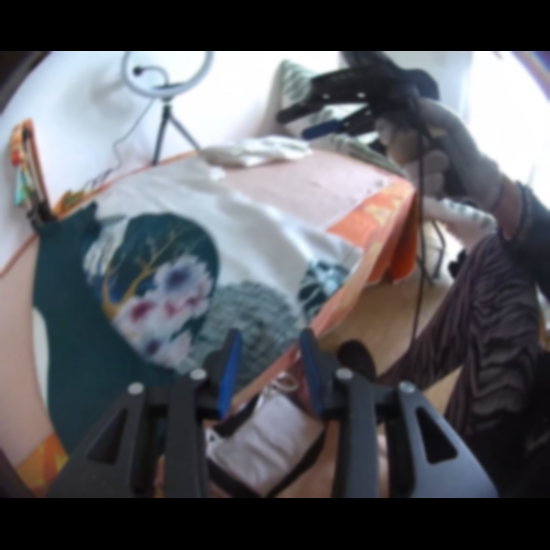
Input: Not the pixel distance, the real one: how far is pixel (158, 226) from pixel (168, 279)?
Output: Approx. 9.7 cm
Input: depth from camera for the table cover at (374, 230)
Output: Approx. 25.1 cm
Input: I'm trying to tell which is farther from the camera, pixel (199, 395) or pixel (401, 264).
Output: Pixel (401, 264)
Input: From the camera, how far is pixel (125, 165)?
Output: Approx. 43.8 cm
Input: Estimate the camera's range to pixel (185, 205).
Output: Approx. 25.5 cm
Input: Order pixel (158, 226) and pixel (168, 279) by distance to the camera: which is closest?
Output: Pixel (168, 279)
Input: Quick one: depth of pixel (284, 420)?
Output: Approx. 36.0 cm
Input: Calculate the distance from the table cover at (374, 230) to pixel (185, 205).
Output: Approx. 25.6 cm
